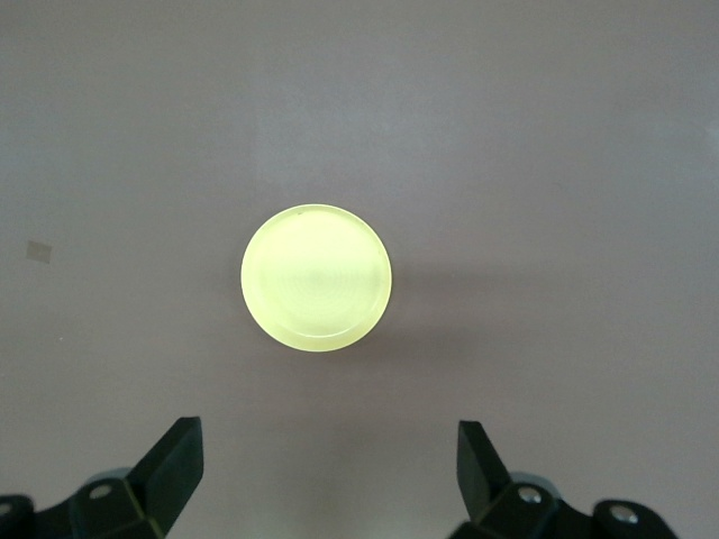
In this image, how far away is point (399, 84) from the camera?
516 mm

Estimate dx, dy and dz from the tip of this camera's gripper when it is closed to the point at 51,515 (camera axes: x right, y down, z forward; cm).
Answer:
(-6.4, -0.1, -6.0)

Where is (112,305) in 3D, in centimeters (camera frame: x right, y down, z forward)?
(-32.5, 4.5, 56.3)

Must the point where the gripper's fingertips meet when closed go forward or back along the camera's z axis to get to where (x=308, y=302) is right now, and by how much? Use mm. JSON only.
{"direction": "forward", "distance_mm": 393}

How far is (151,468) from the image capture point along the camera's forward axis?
116mm

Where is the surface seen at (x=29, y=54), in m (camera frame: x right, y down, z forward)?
(-0.396, -0.258, 0.513)

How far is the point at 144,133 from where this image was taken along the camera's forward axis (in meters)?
0.53

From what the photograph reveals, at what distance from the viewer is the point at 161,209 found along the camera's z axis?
1.778 ft

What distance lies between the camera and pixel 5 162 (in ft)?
1.75

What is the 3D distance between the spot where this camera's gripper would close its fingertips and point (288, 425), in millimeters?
459

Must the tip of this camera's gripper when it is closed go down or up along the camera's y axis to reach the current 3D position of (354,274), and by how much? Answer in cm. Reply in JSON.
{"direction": "up", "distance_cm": 5.6}

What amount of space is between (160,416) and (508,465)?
480mm

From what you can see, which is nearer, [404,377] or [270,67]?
[270,67]

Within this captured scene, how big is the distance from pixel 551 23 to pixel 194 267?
1.715ft

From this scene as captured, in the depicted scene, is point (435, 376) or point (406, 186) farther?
point (435, 376)

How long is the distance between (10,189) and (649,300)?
0.82 m

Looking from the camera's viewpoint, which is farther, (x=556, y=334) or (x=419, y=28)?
(x=556, y=334)

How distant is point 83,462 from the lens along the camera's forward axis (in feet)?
1.97

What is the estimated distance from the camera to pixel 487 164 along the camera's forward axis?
53.0 cm

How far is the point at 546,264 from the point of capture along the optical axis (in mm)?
550

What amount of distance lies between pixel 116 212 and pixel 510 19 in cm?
53.2

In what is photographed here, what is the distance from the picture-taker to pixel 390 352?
22.47 inches

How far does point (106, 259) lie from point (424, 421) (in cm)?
46.7

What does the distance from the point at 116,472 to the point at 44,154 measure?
1.407 feet

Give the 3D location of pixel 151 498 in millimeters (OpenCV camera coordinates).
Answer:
(-56, 60, 114)
